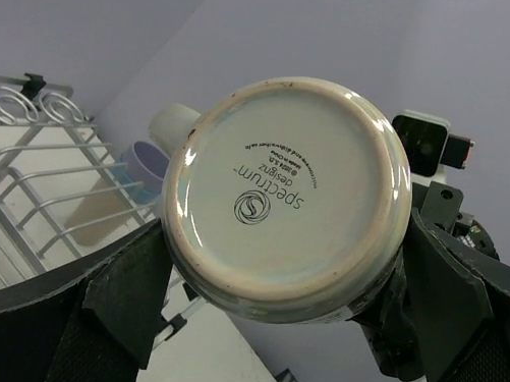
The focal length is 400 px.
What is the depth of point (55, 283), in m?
0.085
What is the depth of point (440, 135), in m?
0.289
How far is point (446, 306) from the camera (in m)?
0.099
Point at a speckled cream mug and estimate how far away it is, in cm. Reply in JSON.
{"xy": [287, 183], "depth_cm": 12.8}
